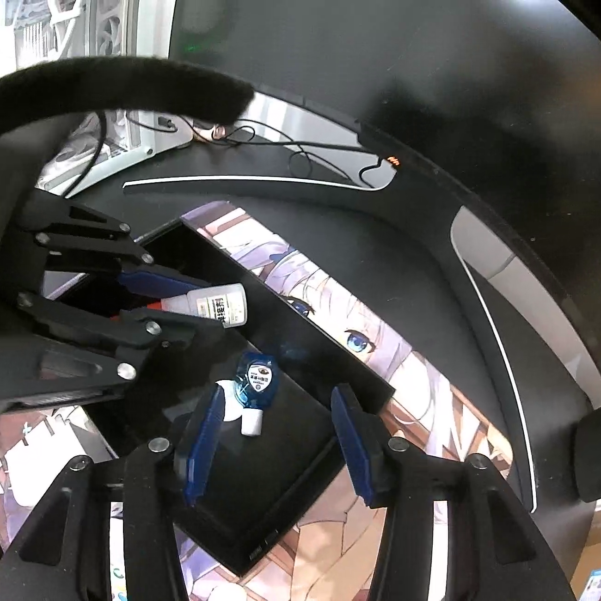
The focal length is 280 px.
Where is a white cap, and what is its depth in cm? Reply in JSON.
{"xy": [251, 416], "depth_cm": 17.7}
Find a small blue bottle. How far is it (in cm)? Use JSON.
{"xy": [256, 378], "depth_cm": 18.3}
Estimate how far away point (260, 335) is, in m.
0.201
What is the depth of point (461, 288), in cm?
28.7
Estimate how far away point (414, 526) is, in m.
0.045
